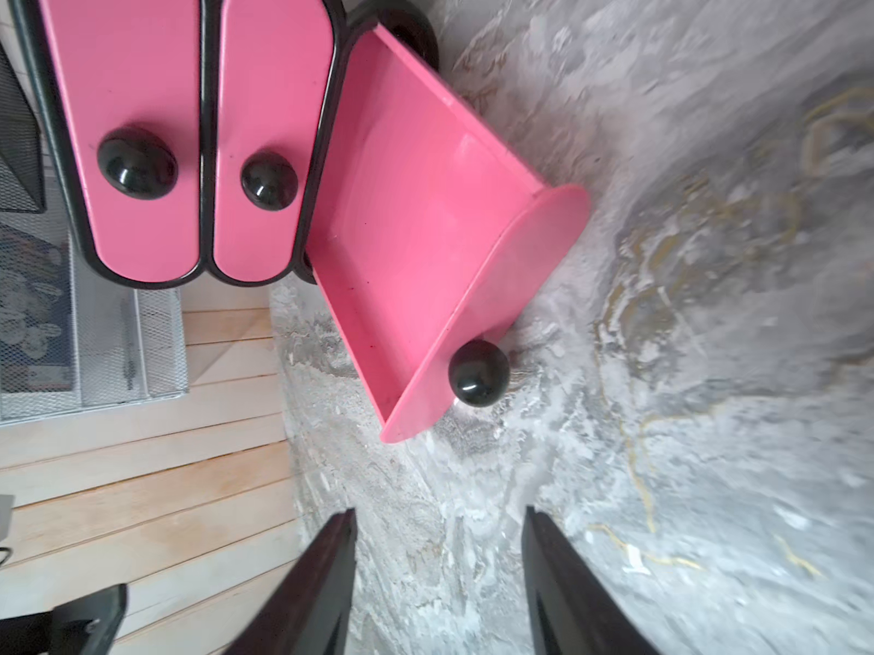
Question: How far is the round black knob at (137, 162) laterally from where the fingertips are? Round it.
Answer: 14 cm left.

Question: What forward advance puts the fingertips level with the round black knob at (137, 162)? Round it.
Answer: Estimated 12 cm.

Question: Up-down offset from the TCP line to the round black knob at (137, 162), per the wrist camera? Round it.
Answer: About 7 cm up.

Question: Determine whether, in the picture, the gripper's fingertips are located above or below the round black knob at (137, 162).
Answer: The gripper's fingertips appear below the round black knob at (137, 162) in the picture.

